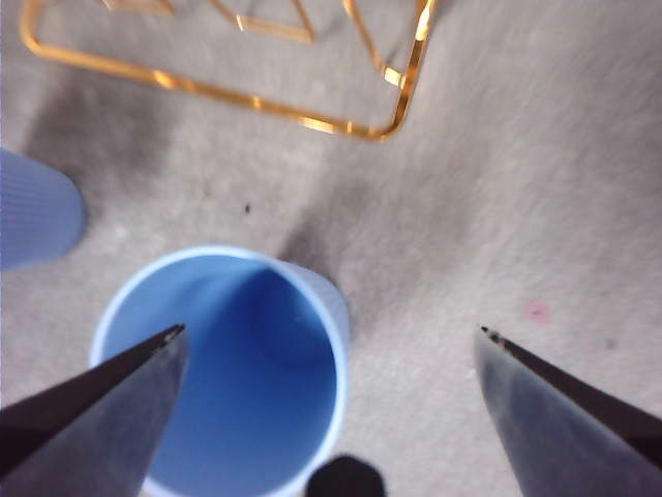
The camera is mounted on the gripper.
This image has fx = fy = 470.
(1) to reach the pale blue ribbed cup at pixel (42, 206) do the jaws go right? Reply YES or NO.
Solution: NO
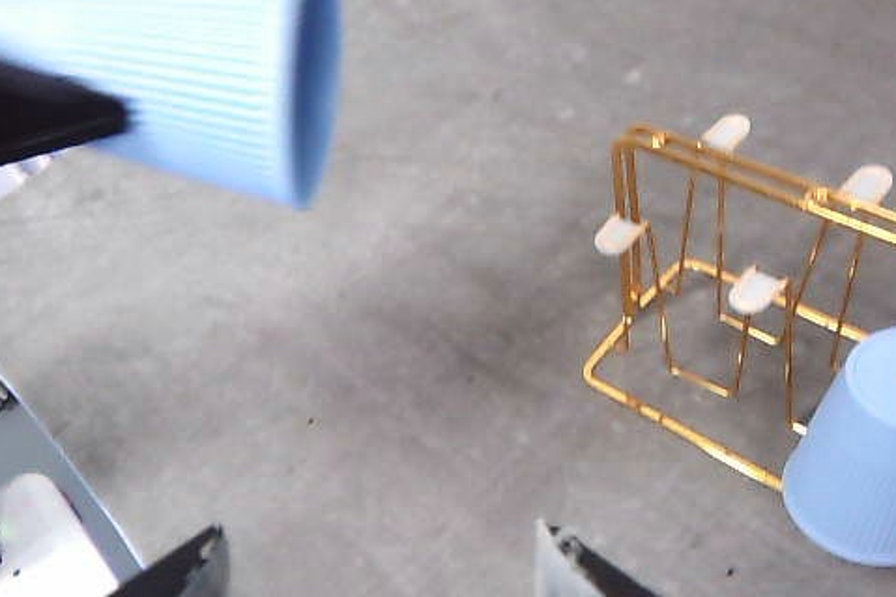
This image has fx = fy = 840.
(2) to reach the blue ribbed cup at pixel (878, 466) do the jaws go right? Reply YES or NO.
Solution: YES
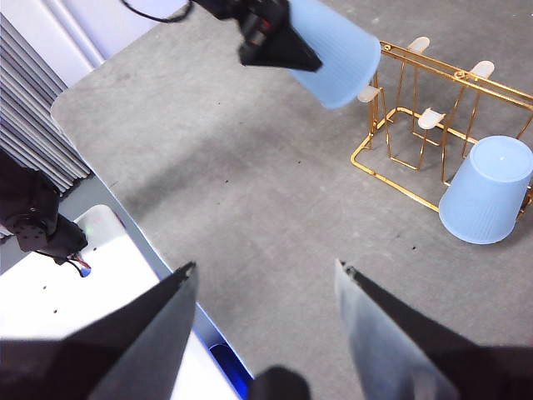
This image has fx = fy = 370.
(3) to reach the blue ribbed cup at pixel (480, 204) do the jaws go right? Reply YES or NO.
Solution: YES
